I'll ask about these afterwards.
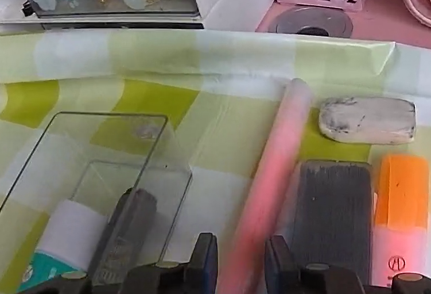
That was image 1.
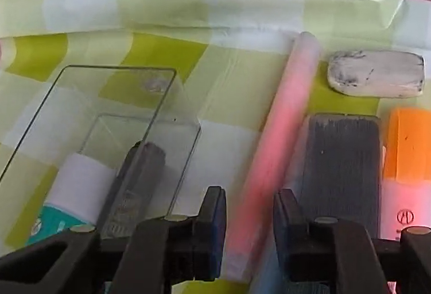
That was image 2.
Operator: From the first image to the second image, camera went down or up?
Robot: down
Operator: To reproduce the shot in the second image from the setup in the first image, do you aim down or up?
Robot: down
